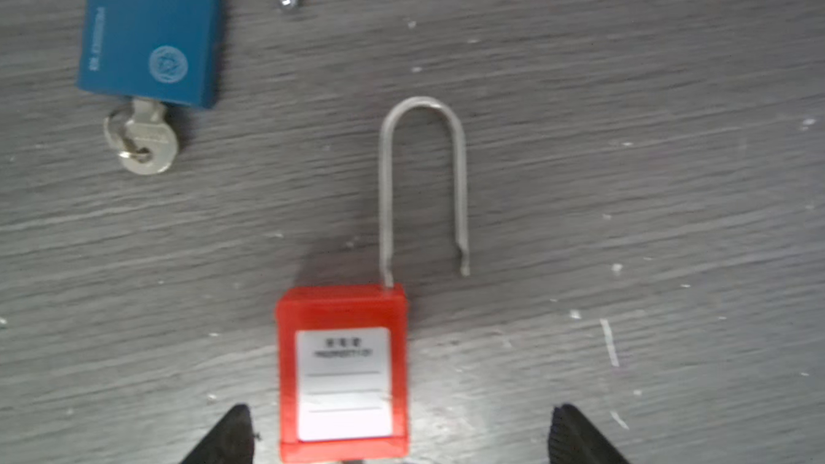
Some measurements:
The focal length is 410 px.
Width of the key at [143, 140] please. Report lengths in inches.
About 0.7 inches
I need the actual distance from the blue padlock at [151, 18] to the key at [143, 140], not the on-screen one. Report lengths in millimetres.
About 35 millimetres
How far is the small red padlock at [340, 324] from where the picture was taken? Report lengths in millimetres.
About 124 millimetres
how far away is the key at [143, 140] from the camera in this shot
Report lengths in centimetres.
About 12.9 centimetres
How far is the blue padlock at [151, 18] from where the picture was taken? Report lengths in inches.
About 4.8 inches
